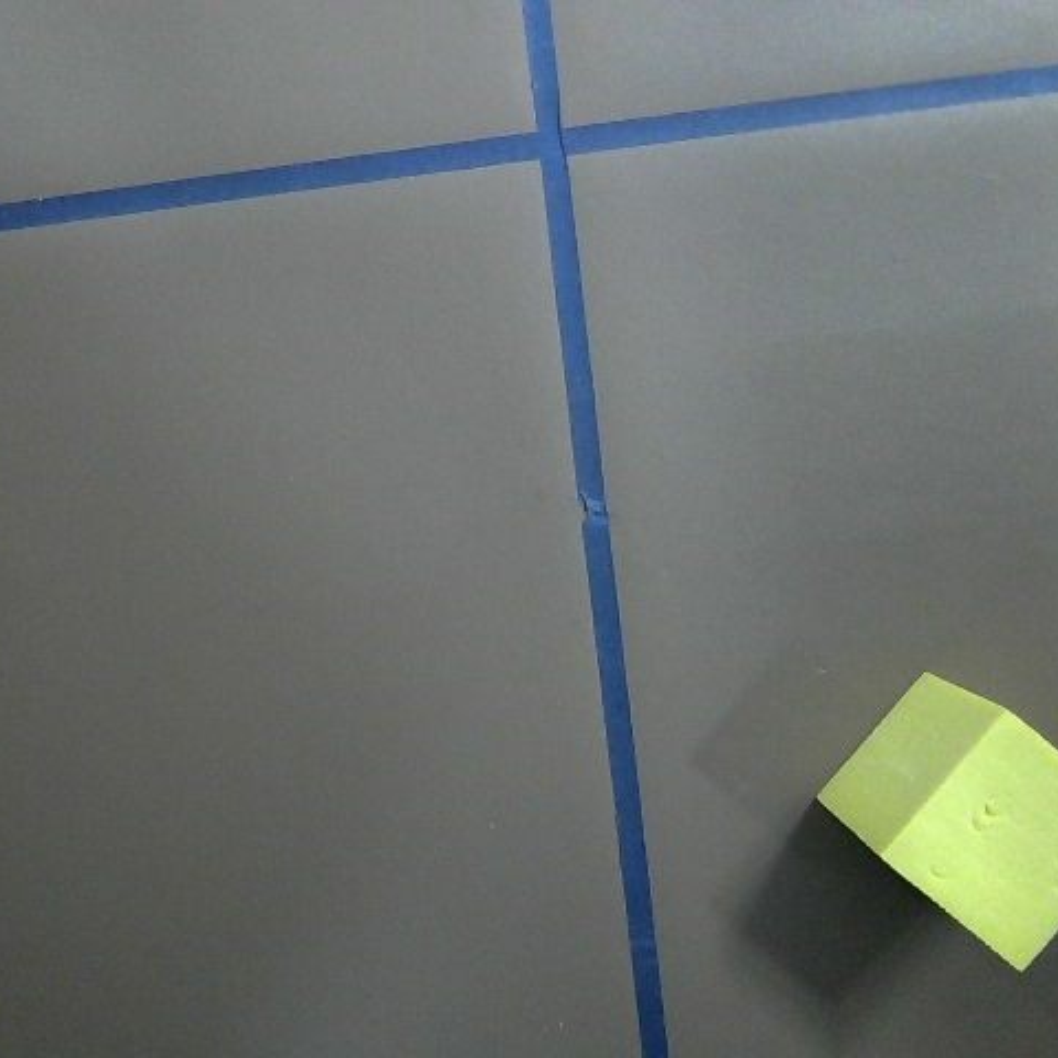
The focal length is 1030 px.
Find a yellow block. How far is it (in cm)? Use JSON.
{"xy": [955, 792], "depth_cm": 32.1}
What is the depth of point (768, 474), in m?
0.38
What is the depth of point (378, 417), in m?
0.38
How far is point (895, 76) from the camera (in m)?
0.37
